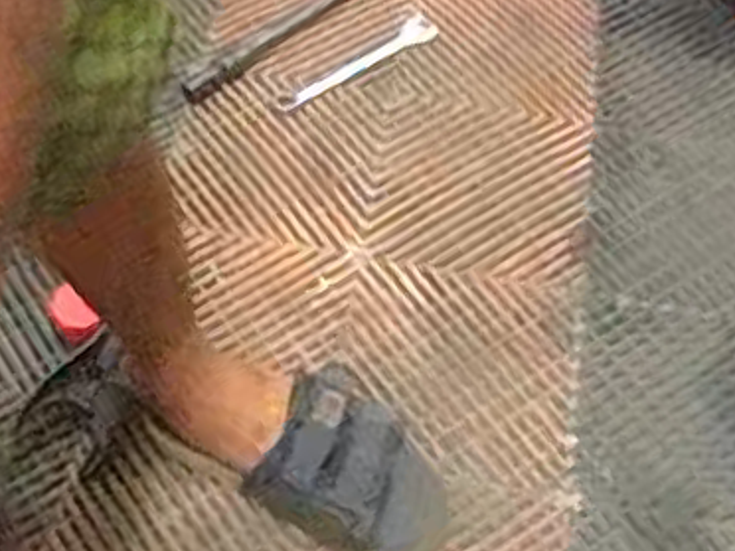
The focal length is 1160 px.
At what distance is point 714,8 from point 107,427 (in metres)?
0.783

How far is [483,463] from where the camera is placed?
987 mm

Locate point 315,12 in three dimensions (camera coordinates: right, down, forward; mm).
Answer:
(-58, -289, 1277)

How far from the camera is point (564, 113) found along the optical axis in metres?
1.198

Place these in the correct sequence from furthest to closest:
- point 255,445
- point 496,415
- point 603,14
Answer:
1. point 603,14
2. point 496,415
3. point 255,445

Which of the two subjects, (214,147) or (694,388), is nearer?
(694,388)

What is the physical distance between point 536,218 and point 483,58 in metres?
0.210

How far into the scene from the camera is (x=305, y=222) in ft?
3.648

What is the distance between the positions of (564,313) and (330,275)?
0.691ft

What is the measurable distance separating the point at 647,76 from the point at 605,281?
0.275 metres

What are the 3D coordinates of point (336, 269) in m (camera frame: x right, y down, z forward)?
(-0.029, -0.005, 1.082)

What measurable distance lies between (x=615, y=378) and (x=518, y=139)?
0.273 meters

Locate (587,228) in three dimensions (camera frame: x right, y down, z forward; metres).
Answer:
(0.204, -0.045, 1.120)

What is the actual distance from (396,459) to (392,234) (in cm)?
24.1

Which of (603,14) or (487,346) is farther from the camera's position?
(603,14)

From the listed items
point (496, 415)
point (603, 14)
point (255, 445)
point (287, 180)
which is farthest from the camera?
point (603, 14)

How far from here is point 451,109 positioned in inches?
47.28

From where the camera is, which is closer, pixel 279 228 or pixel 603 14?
pixel 279 228

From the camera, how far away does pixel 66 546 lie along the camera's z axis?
918 millimetres

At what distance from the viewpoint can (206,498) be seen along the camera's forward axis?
949mm

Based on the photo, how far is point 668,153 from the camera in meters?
1.175

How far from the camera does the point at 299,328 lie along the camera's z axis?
3.413 feet

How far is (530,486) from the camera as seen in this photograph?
0.980m
